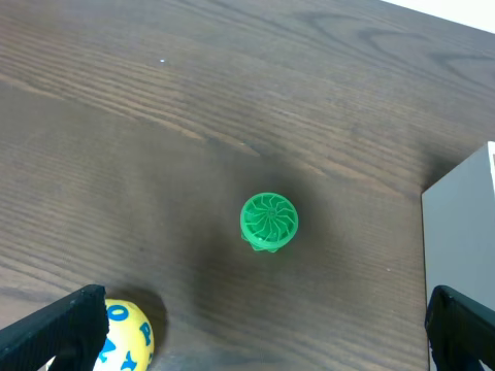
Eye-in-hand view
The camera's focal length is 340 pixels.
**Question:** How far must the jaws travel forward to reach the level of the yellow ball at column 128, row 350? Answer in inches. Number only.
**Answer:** 2.8

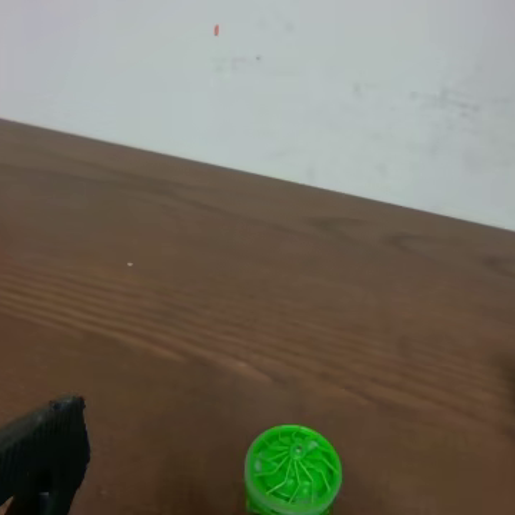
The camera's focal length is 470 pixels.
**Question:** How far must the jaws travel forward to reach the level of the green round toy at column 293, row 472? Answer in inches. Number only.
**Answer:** 3.8

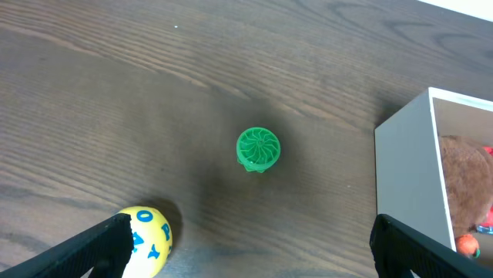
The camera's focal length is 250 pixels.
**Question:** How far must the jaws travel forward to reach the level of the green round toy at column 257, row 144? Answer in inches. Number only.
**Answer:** 7.5

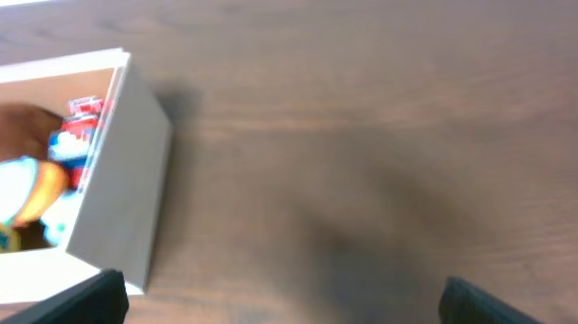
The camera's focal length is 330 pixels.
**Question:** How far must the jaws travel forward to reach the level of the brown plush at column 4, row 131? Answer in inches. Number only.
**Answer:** 7.7

